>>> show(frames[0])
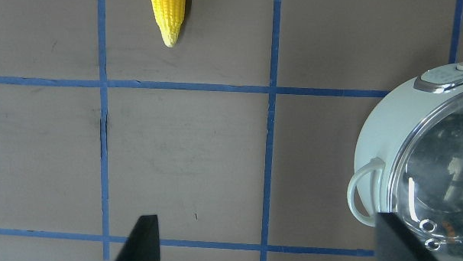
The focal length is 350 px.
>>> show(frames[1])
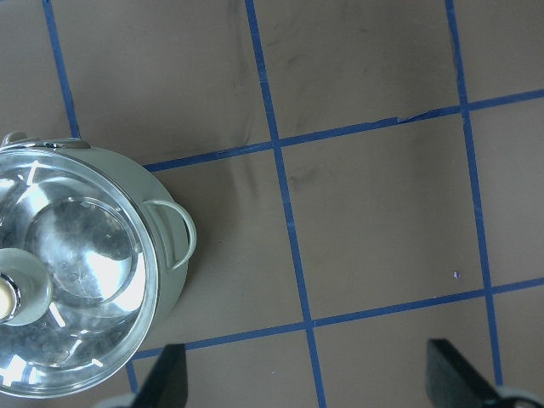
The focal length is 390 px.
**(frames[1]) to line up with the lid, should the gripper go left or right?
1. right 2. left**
2

